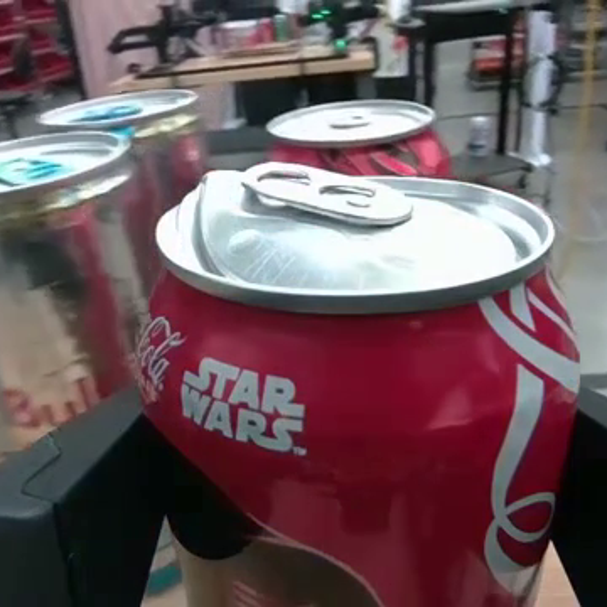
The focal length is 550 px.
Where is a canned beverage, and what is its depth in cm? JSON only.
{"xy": [353, 137], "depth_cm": 16.3}
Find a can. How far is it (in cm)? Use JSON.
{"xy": [368, 373], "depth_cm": 6.4}
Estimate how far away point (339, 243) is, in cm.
7.3
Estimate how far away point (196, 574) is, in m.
0.08
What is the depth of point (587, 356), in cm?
178.4
